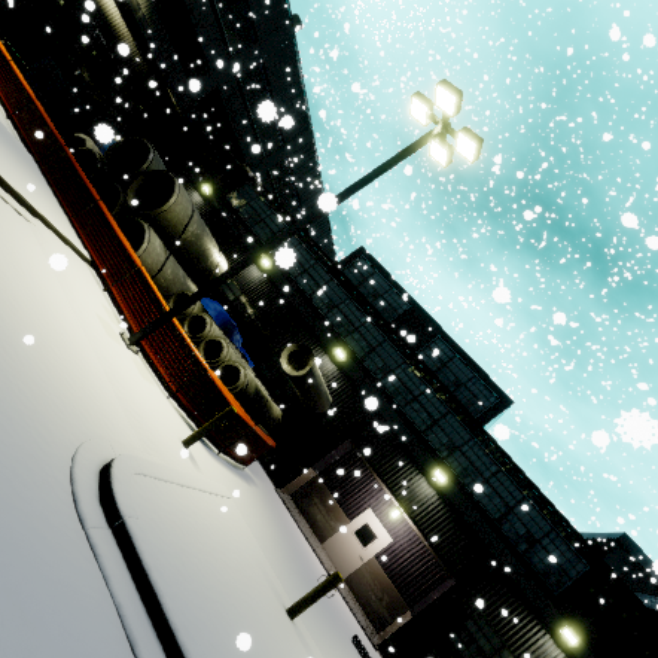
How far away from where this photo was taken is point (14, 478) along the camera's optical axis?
4251 mm

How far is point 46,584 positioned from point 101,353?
5931 millimetres

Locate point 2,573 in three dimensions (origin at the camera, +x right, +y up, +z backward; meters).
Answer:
(-2.48, -1.85, -3.42)

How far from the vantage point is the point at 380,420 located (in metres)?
19.2

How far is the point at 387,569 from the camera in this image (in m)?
18.9

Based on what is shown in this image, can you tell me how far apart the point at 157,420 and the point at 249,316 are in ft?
41.8

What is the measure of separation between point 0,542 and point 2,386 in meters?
2.09

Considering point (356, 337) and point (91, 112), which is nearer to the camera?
point (356, 337)

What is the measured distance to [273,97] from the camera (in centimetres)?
3050

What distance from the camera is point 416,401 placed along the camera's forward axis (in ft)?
64.1

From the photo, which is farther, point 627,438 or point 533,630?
point 533,630

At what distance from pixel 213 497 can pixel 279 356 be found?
39.6 ft

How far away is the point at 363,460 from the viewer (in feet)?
63.9

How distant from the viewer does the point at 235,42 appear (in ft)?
86.2

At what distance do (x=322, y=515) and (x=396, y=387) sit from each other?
6.16 metres

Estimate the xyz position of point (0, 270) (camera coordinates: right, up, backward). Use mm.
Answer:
(-5204, 934, -7106)

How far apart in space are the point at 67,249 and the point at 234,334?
7.36m

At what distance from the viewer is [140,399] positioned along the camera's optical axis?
9.28 m

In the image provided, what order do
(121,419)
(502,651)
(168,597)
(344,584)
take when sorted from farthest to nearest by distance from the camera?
(344,584)
(502,651)
(121,419)
(168,597)

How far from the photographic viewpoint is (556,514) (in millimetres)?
17230

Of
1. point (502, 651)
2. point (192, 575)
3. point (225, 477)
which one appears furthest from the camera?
point (502, 651)

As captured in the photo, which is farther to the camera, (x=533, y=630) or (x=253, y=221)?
(x=253, y=221)

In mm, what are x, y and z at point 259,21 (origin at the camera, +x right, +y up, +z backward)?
(-3929, 17145, -26134)
